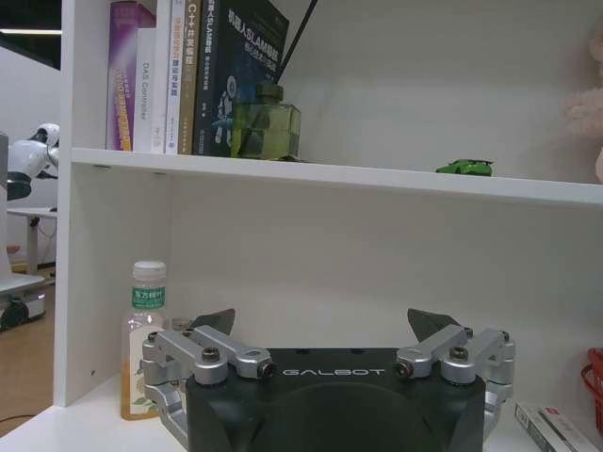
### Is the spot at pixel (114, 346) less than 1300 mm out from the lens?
yes

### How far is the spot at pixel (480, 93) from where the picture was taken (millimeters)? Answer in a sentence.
Measured from the camera, the spot at pixel (480, 93) is 575 mm away.

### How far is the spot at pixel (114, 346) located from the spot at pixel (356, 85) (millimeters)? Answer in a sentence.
The direct distance between the spot at pixel (114, 346) and the spot at pixel (356, 85) works out to 568 mm.

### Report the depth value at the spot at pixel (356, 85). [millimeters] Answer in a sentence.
The spot at pixel (356, 85) sits 610 mm from the camera.

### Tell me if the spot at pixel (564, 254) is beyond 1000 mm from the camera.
no

